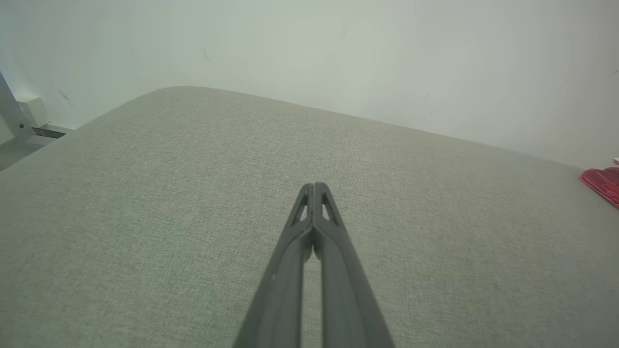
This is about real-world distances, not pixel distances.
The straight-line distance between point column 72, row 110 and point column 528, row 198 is 44.4 inches.
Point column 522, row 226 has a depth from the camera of 10.5 inches.
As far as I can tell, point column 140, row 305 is 6.1 inches from the camera.
